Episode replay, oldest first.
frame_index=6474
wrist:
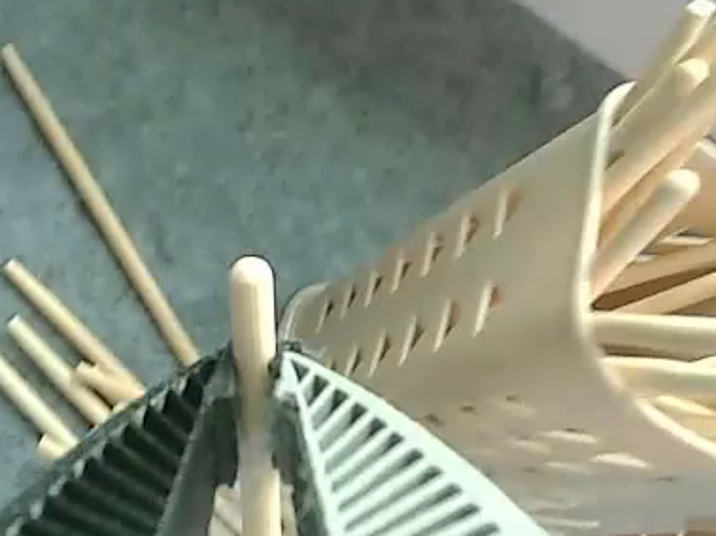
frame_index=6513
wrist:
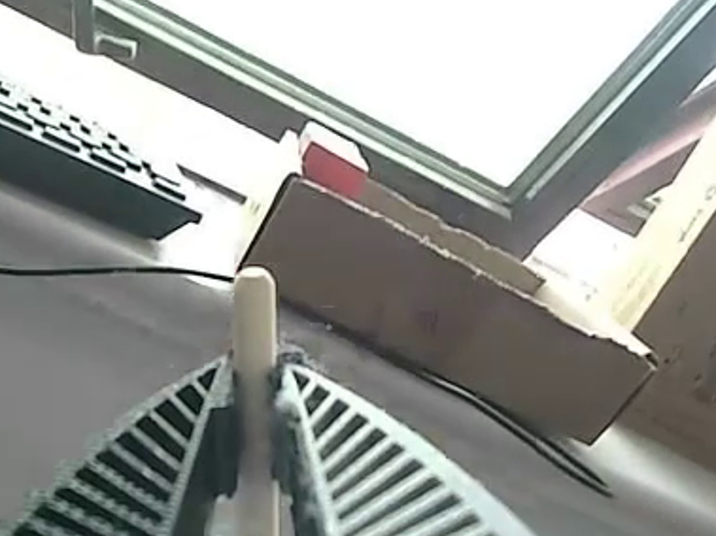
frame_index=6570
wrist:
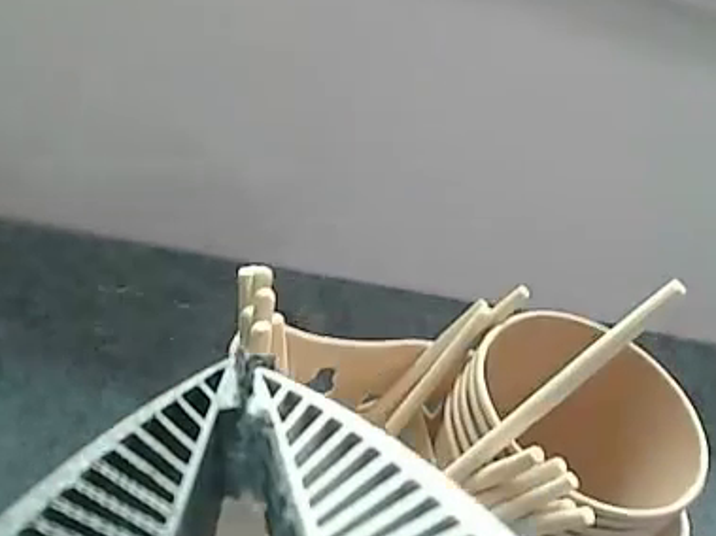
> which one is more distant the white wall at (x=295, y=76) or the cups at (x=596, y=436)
white wall
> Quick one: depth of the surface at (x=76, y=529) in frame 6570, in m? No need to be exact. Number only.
0.09
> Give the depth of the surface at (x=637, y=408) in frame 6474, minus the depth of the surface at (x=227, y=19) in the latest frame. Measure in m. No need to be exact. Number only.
-0.23
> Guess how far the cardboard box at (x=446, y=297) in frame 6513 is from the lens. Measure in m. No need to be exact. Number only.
0.37
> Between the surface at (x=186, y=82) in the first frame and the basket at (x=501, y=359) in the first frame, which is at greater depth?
surface at (x=186, y=82) in the first frame
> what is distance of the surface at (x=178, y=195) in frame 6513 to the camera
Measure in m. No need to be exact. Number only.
0.36
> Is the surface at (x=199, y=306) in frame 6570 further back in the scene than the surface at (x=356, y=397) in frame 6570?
yes
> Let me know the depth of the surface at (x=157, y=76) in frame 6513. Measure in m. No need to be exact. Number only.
0.69
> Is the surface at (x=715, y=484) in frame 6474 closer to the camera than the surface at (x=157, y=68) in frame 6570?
yes
